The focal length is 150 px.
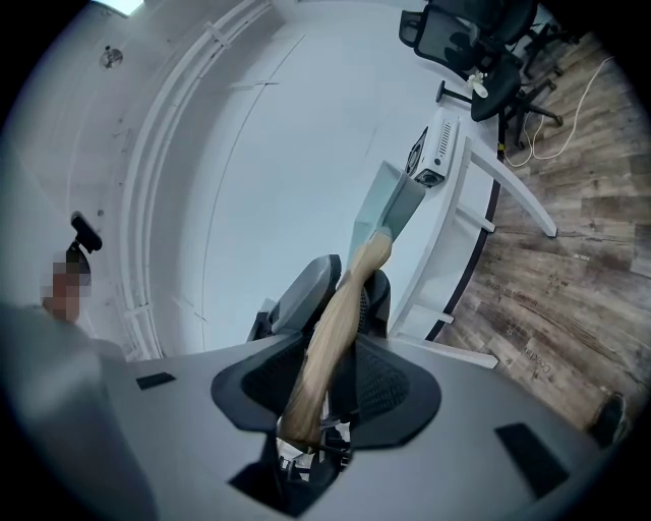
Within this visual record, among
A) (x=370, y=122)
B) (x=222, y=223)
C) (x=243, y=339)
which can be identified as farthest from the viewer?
(x=243, y=339)

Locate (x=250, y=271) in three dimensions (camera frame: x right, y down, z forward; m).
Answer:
(-0.651, 0.106, 1.231)

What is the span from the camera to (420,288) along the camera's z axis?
444mm

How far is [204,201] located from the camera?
3.962ft

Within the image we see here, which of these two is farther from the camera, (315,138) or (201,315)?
(201,315)

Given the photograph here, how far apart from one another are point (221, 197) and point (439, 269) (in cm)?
189.5

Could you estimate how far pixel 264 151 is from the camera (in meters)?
1.035

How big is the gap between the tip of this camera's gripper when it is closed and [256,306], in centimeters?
138.3

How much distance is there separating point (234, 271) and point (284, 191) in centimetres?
82.1

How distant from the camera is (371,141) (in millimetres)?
904

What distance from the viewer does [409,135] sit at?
2.779ft

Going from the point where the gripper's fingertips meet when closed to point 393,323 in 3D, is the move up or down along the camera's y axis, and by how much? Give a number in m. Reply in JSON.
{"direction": "down", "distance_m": 0.158}

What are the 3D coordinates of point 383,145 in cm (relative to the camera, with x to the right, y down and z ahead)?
(39.5, -79.2, 89.4)

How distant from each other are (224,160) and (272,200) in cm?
68.8

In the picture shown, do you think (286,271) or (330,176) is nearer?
(330,176)

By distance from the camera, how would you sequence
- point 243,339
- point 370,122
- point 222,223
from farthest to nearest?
point 243,339, point 222,223, point 370,122

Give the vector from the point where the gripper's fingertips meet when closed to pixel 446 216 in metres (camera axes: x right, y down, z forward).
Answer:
(0.357, -0.178, 0.274)

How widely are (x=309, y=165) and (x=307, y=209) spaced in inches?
12.72

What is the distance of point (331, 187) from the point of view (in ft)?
3.313

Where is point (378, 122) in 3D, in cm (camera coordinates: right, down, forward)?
(37.2, -98.1, 86.5)

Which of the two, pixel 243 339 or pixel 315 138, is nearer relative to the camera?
pixel 315 138

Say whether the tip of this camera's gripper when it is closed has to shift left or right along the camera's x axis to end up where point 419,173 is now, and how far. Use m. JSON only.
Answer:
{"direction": "right", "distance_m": 0.311}

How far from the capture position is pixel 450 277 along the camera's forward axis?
0.991 meters

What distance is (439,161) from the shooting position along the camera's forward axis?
1.171ft

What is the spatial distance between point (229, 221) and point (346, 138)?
114.6 cm

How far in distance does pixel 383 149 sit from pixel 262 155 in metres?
0.920

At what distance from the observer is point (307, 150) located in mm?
986
